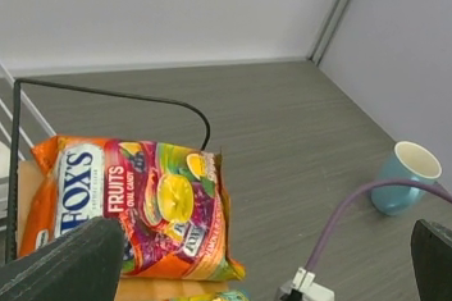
1. Current distance from fingertips to the orange-red bag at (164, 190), in centimetres? Reply in plain English.
About 26.3 cm from the orange-red bag.
